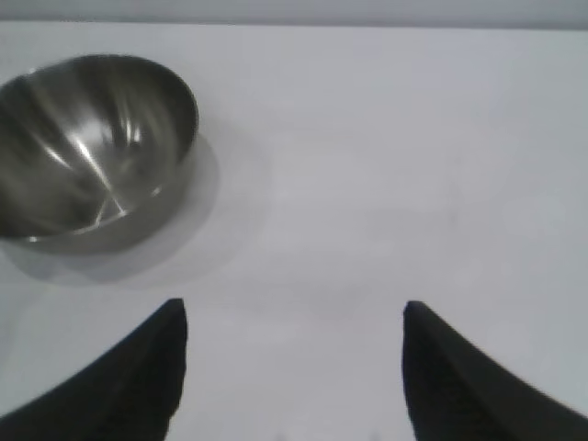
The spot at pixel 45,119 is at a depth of 47.8 centimeters.
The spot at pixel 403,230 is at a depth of 42.1 centimeters.
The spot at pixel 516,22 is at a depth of 60.1 centimeters.
